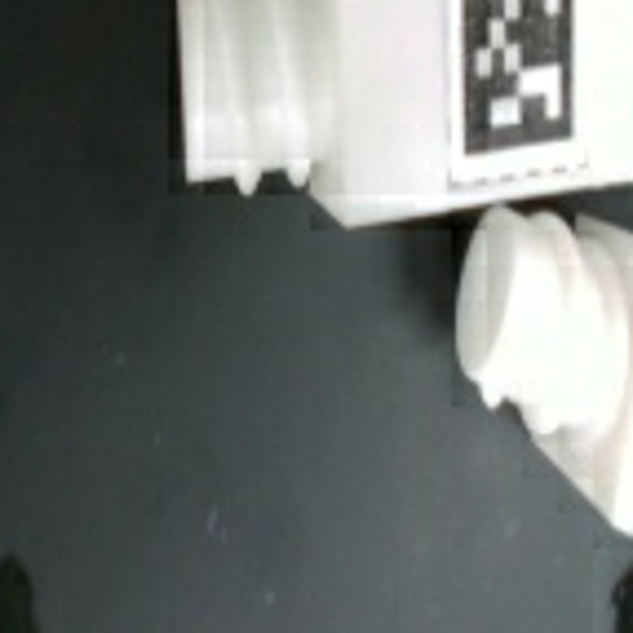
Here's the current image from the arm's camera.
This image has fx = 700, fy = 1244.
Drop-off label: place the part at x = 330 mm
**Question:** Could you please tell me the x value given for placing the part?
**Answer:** The part should be placed at x = 330 mm.

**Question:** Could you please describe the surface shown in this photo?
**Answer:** It is a plain, dark grey surface with a few faint specks and marks.

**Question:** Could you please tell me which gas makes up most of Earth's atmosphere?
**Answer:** Nitrogen

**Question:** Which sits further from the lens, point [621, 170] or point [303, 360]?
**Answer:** Point [303, 360].

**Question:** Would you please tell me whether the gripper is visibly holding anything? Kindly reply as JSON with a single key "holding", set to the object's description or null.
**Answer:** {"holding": null}

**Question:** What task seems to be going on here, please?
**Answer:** The robot may be getting ready to pick up or handle white plastic parts, though the exact task isn't clear.

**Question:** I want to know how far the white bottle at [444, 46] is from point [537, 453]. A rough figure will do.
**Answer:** Approximately 69 millimeters.

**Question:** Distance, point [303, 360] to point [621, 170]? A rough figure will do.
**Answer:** Approximately 63 millimeters.

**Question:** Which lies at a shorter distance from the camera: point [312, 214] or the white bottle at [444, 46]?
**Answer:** The white bottle at [444, 46].

